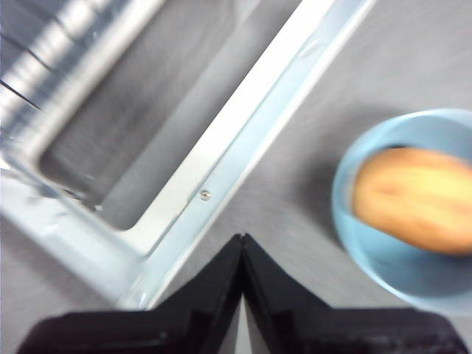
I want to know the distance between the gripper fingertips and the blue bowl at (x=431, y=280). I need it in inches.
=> 6.1 in
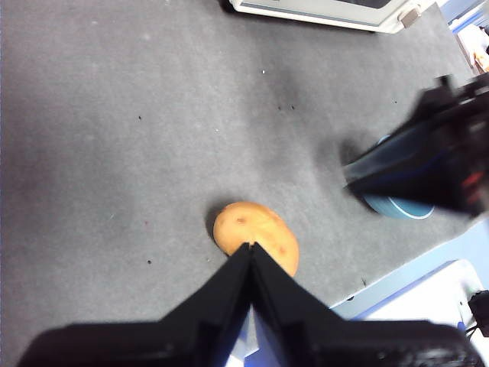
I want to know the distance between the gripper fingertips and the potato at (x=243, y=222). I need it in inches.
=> 8.2 in
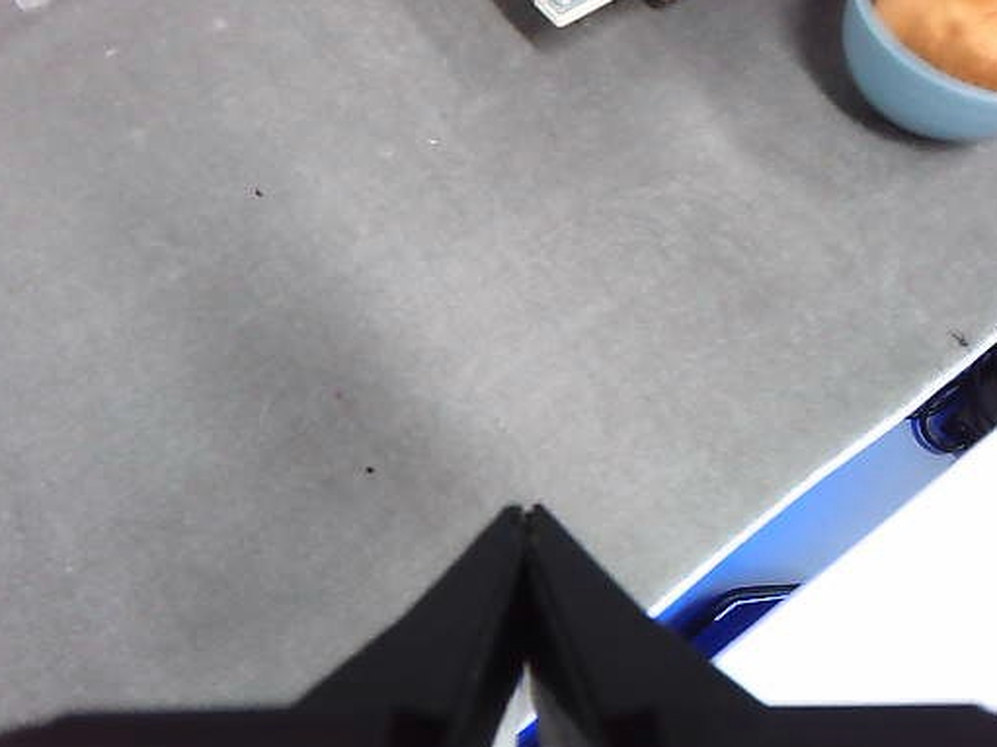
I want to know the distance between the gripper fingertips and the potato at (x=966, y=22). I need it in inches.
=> 15.5 in
